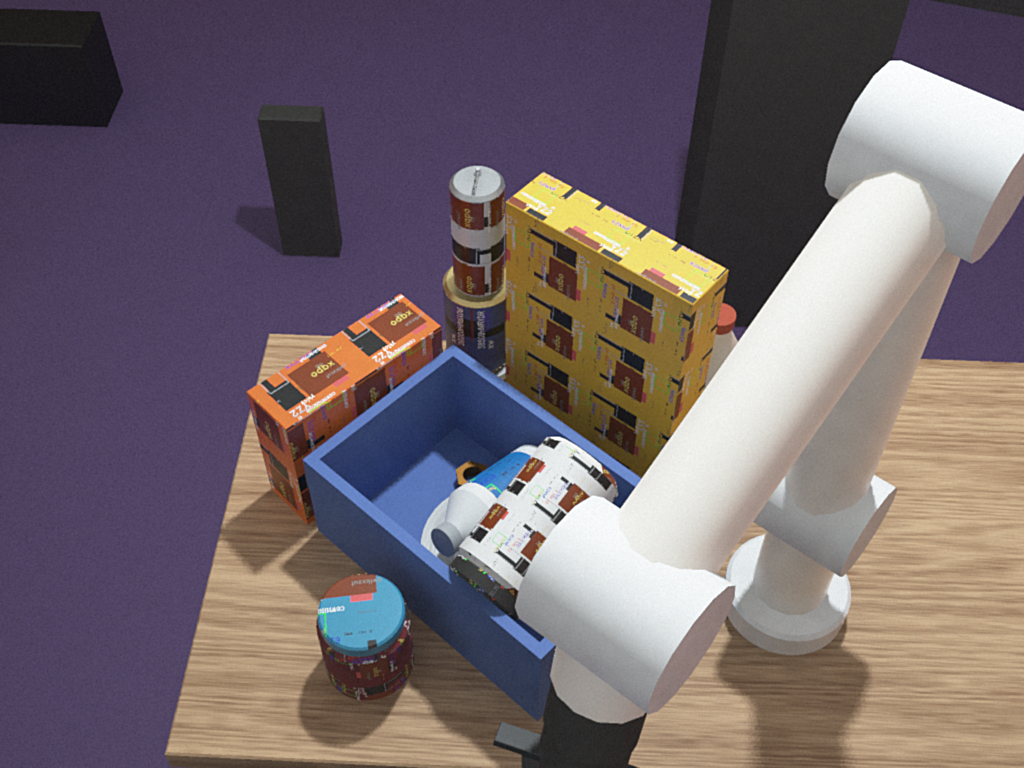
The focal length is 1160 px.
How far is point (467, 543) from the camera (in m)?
1.005
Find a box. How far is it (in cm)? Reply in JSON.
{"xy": [605, 320], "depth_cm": 108.1}
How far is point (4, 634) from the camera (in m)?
2.048
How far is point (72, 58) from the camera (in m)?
2.821
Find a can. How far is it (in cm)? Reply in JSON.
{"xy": [478, 231], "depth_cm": 112.2}
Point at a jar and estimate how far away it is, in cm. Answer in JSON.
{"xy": [365, 637], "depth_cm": 99.8}
